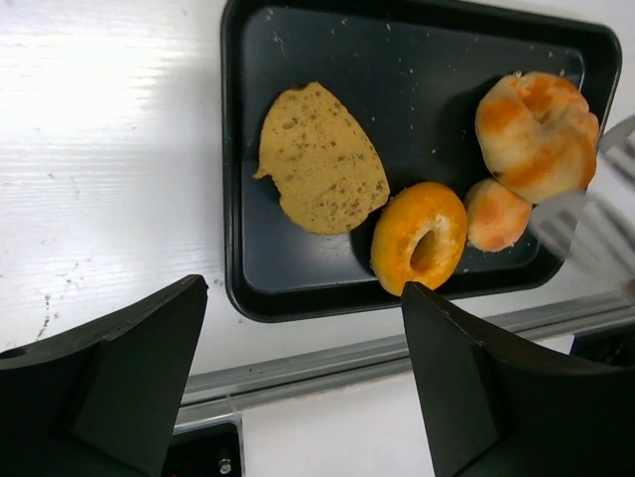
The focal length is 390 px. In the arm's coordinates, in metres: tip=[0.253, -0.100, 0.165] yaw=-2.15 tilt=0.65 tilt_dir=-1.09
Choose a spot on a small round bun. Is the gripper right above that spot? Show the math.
Small round bun: pixel (499, 214)
Where the gripper would land: (239, 202)
Offset right in the picture ≈ 0.214 m
Offset up in the picture ≈ -0.020 m
Picture right, in the arm's axes = (cos(yaw), sin(yaw)) = (cos(-2.15), sin(-2.15)) = (-0.547, -0.837)
Picture up, in the arm's axes = (-sin(yaw), cos(yaw)) = (0.837, -0.547)
Move = offset right · picture right + offset up · picture up = 0.214 · (-0.547, -0.837) + (-0.020) · (0.837, -0.547) = (-0.134, -0.168) m
Goal = tip + move = (0.253, -0.100) + (-0.134, -0.168) = (0.119, -0.268) m
Length of the move = √((-0.134)² + (-0.168)²) = 0.215 m
Lined up (within 0.02 m)? 0.215 ≥ 0.02, so no
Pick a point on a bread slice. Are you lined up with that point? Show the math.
Bread slice: pixel (320, 159)
Where the gripper would land: (239, 202)
Offset right in the picture ≈ 0.056 m
Offset up in the picture ≈ 0.029 m
Picture right, in the arm's axes = (cos(yaw), sin(yaw)) = (cos(-2.15), sin(-2.15)) = (-0.547, -0.837)
Picture up, in the arm's axes = (-sin(yaw), cos(yaw)) = (0.837, -0.547)
Move = offset right · picture right + offset up · picture up = 0.056 · (-0.547, -0.837) + 0.029 · (0.837, -0.547) = (-0.006, -0.063) m
Goal = tip + move = (0.253, -0.100) + (-0.006, -0.063) = (0.247, -0.163) m
Length of the move = √((-0.006)² + (-0.063)²) = 0.063 m
Lined up (within 0.02 m)? 0.063 ≥ 0.02, so no
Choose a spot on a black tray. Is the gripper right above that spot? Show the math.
Black tray: pixel (411, 67)
Where the gripper would land: (239, 202)
Offset right in the picture ≈ 0.138 m
Offset up in the picture ≈ 0.095 m
Picture right, in the arm's axes = (cos(yaw), sin(yaw)) = (cos(-2.15), sin(-2.15)) = (-0.547, -0.837)
Picture up, in the arm's axes = (-sin(yaw), cos(yaw)) = (0.837, -0.547)
Move = offset right · picture right + offset up · picture up = 0.138 · (-0.547, -0.837) + 0.095 · (0.837, -0.547) = (0.004, -0.167) m
Goal = tip + move = (0.253, -0.100) + (0.004, -0.167) = (0.257, -0.267) m
Length of the move = √(0.004² + (-0.167)²) = 0.167 m
Lined up (within 0.02 m)? 0.167 ≥ 0.02, so no
